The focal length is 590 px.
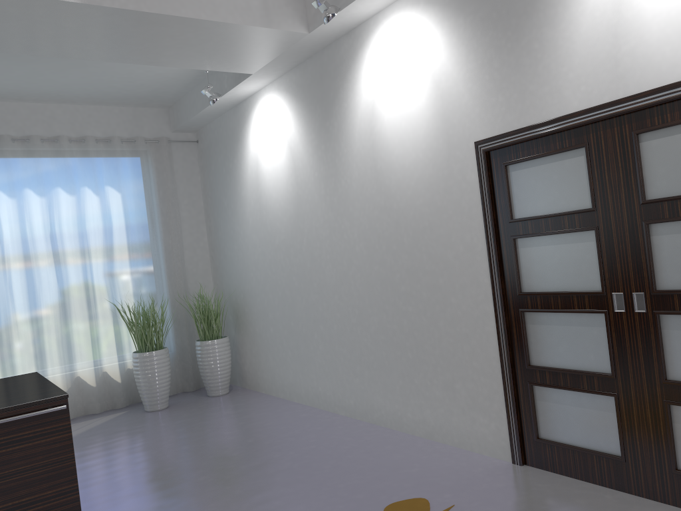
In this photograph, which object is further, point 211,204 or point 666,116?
point 211,204

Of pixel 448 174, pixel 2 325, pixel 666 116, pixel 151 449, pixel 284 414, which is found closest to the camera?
pixel 666 116

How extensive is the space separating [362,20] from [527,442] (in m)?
3.22

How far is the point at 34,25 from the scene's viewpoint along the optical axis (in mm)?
3917

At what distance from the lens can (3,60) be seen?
521 centimetres

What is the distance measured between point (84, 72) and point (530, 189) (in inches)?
176

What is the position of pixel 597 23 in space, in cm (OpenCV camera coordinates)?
(131, -118, 301)

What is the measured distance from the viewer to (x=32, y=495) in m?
3.19

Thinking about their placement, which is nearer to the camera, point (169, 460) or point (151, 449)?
point (169, 460)

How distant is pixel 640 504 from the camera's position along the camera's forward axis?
3.03 meters

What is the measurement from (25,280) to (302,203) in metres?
3.14

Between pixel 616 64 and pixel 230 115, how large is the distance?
4548 mm

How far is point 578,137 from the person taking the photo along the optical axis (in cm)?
319

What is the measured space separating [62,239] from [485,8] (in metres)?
5.11

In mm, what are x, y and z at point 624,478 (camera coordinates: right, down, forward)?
(1525, 1196, 3162)

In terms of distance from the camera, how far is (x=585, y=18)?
10.0 ft

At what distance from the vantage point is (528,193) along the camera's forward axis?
11.5 feet

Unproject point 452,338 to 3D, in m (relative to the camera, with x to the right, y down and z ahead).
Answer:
(0.78, 0.57, 4.09)

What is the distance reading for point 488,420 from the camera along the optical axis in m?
3.90

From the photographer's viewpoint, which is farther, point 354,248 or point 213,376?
point 213,376

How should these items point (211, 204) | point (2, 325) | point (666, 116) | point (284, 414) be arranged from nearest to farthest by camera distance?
point (666, 116)
point (284, 414)
point (2, 325)
point (211, 204)

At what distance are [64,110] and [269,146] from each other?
255 centimetres

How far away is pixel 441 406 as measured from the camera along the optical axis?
4255 mm
